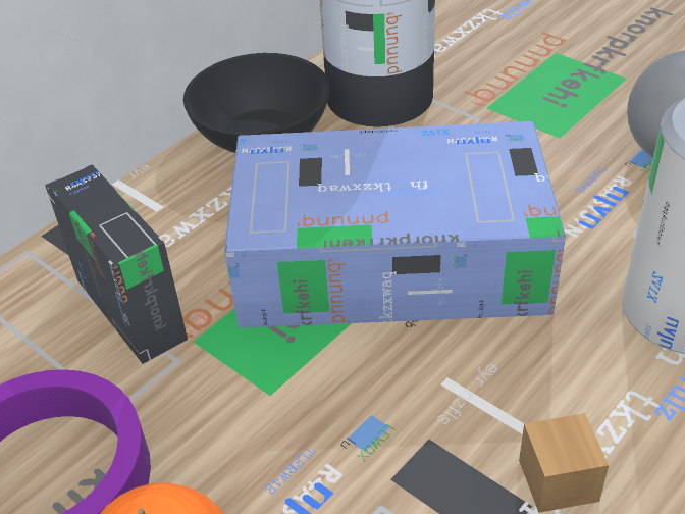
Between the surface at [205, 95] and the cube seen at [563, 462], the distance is 36.0 centimetres.
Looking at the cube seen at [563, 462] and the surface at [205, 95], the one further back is the surface at [205, 95].
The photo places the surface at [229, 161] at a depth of 61.8 centimetres.
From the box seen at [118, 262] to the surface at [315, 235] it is 9.8 centimetres.
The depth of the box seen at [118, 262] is 44.4 centimetres.
